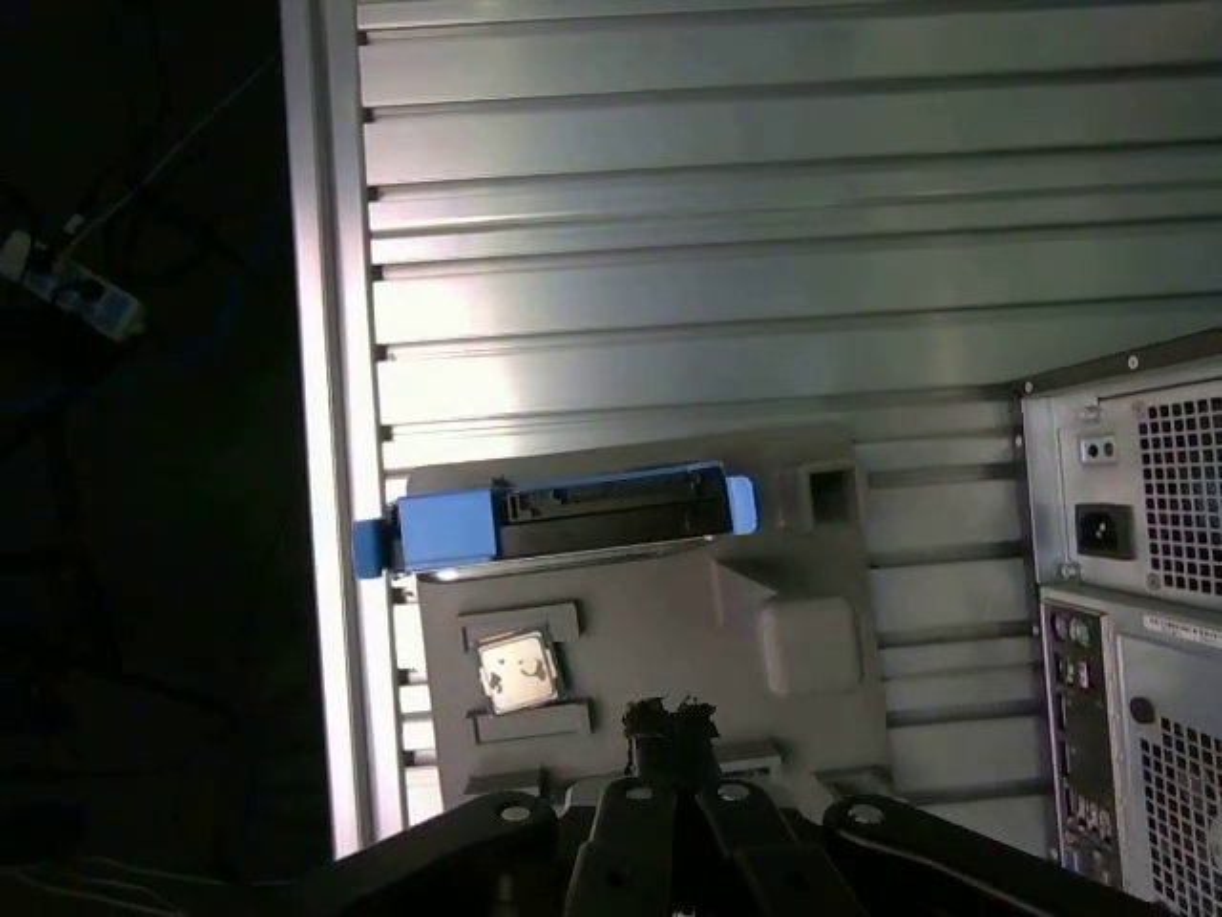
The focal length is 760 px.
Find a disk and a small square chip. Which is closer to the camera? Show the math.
Disk: pixel (554, 520), depth: about 21.5 cm
Small square chip: pixel (516, 667), depth: about 34.6 cm
Depths: 21.5 < 34.6
Closer: disk
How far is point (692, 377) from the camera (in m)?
0.371
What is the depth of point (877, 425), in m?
0.373
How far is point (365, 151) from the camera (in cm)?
37.0
